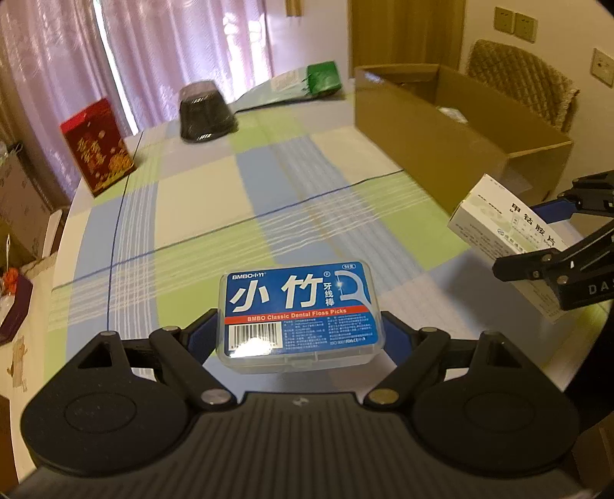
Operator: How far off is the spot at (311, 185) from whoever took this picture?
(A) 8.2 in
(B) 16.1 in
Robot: (B)
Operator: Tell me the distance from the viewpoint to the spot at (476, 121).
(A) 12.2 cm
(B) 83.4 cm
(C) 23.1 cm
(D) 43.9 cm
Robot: (D)
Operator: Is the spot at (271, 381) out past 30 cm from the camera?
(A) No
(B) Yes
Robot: (A)
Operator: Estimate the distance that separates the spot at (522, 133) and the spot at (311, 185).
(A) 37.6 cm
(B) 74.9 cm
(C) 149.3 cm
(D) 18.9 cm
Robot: (A)
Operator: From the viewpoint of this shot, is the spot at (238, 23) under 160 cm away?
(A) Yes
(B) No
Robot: (A)
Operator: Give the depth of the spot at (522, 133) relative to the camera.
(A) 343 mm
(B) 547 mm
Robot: (A)
